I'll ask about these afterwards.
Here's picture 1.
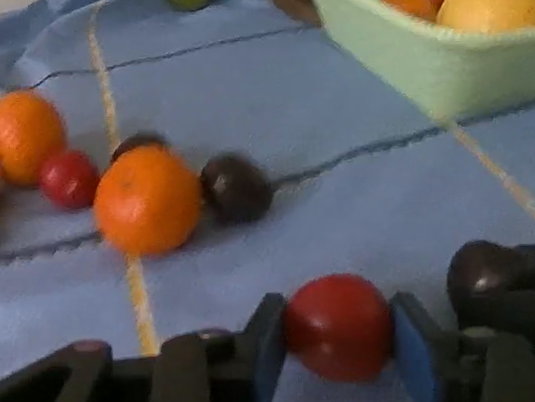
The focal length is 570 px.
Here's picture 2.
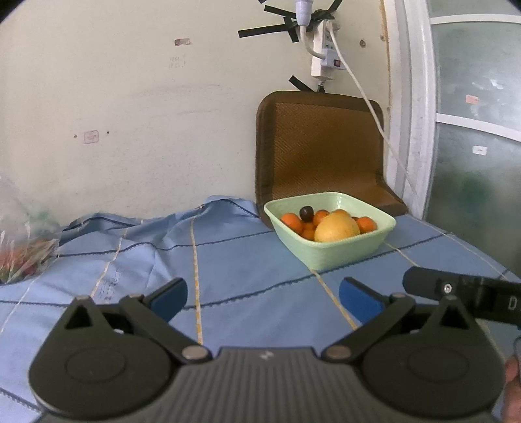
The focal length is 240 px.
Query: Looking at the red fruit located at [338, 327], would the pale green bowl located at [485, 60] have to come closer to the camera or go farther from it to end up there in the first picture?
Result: Closer.
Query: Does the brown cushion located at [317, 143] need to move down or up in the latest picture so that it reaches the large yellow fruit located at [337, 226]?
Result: Down.
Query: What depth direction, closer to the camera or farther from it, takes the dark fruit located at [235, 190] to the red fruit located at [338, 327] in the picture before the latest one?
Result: Closer.
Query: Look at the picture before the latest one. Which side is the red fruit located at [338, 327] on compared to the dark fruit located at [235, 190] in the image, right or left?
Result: Right.
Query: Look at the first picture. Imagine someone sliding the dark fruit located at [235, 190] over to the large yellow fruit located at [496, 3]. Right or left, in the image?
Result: Right.
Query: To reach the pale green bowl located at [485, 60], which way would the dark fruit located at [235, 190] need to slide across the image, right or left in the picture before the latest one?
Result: Right.
